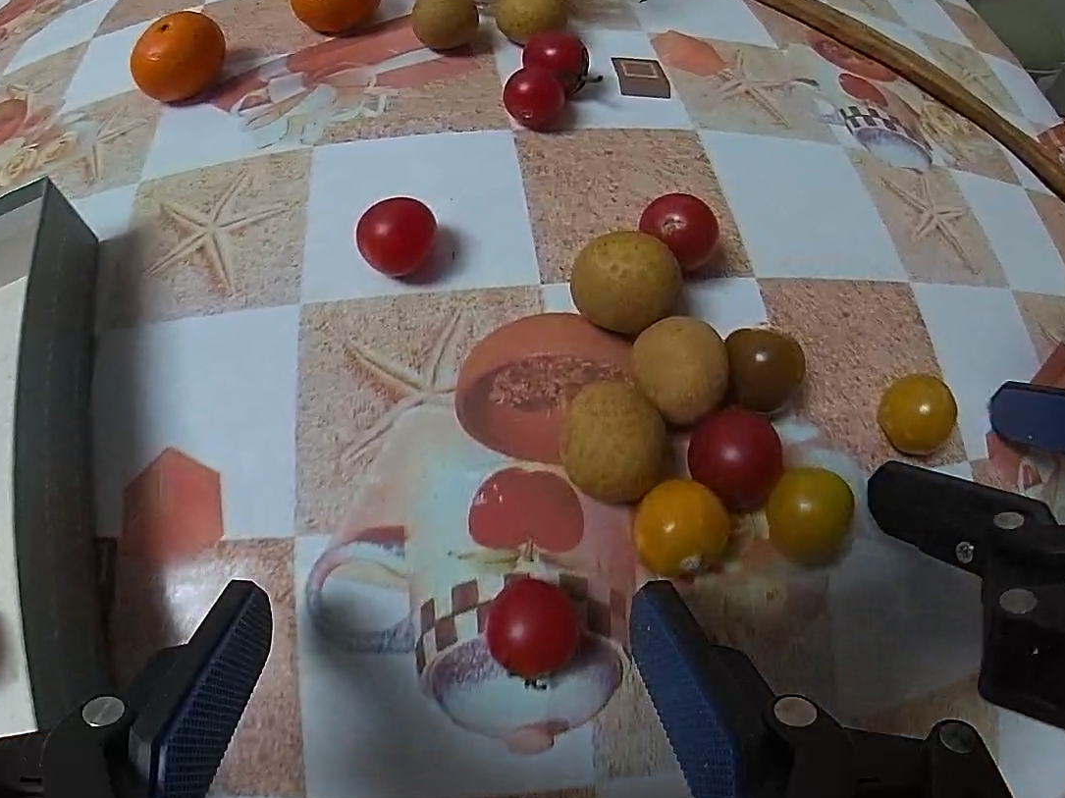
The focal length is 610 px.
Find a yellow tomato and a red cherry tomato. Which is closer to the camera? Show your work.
Yellow tomato: at (680, 522), depth ≈ 11.8 cm
Red cherry tomato: at (397, 230), depth ≈ 14.8 cm
Comparison: 11.8 < 14.8
Closer to the camera: yellow tomato
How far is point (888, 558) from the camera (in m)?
0.129
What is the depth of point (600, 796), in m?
0.116
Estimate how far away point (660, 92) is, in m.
0.188
